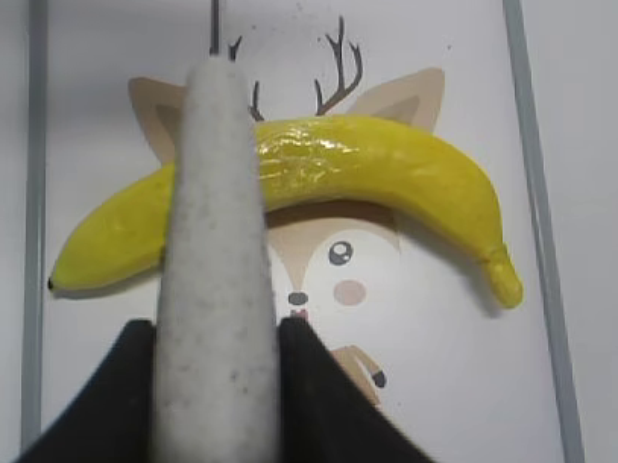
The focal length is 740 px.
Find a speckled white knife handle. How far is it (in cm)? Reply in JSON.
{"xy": [216, 270], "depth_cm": 10.4}
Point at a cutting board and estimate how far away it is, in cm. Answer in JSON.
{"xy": [119, 26], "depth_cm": 34.2}
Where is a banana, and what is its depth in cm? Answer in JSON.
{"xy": [345, 179], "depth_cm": 29.3}
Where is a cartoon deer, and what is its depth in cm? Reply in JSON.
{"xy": [345, 255], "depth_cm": 31.6}
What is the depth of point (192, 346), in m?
0.098
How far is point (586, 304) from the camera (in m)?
0.316
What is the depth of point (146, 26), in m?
0.341
